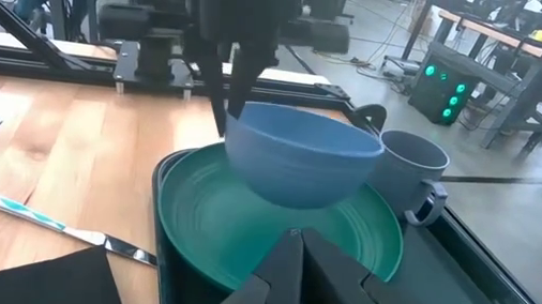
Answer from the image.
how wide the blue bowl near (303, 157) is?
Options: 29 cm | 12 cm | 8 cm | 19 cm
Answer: 12 cm
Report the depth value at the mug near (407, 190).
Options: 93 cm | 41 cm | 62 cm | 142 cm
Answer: 41 cm
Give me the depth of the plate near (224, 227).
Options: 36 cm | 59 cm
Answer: 36 cm
